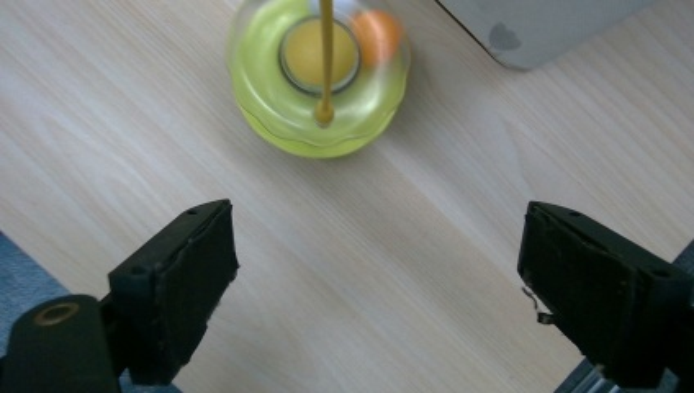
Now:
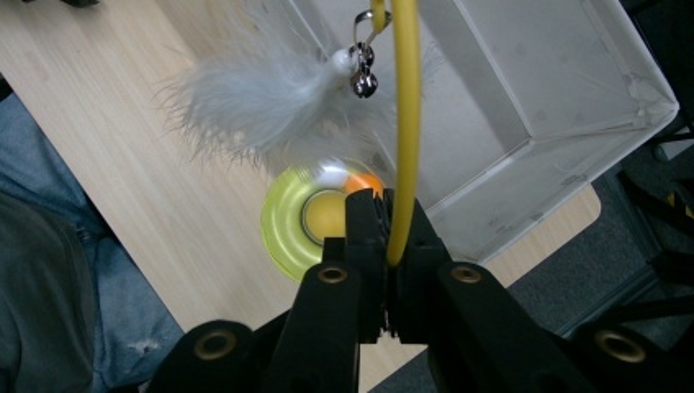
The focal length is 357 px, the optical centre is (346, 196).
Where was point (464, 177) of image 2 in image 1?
out of view
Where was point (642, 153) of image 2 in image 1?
out of view
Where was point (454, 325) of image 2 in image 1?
on the gripper
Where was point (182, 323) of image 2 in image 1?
hidden
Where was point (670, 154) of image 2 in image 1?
out of view
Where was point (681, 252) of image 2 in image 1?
out of view
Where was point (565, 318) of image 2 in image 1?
out of view
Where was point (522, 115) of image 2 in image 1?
out of view
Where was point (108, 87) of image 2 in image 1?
out of view
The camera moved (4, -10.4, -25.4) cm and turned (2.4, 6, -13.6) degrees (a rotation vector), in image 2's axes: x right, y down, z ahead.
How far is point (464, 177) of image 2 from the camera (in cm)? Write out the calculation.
Match in image 1: out of view, so can't triangulate
Depth: about 50.3 cm
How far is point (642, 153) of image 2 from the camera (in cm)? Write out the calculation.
Match in image 1: out of view, so can't triangulate
Depth: about 127.1 cm
